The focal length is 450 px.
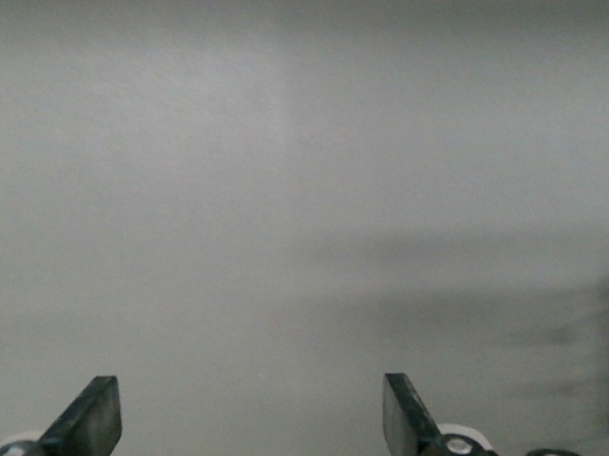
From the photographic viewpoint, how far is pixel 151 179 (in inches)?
19.88

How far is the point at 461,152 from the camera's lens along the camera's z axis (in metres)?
0.50

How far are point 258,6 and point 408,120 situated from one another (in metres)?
0.20

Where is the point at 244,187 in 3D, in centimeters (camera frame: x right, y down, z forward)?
(-6.8, -4.6, 50.7)

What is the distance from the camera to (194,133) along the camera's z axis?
49.7 centimetres

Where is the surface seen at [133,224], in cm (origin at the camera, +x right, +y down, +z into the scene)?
(-19.8, -0.4, 51.4)

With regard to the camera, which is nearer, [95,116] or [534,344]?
[95,116]

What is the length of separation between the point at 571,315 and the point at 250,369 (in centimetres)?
38.0

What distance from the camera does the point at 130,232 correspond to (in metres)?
0.52

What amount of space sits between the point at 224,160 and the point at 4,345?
364 mm

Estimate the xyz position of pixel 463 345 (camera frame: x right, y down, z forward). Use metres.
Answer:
(0.187, 0.139, 0.539)

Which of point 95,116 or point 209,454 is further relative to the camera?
point 209,454

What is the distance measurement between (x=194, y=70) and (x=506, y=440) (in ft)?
1.87

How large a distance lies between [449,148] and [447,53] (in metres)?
0.10

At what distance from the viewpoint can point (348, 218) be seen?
20.21 inches

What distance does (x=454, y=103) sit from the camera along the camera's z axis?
49.2 cm

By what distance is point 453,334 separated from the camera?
53.7 centimetres

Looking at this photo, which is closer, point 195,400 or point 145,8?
point 145,8

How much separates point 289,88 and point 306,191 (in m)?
0.11

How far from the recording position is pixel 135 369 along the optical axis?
545 millimetres

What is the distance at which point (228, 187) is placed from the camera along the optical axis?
507 mm
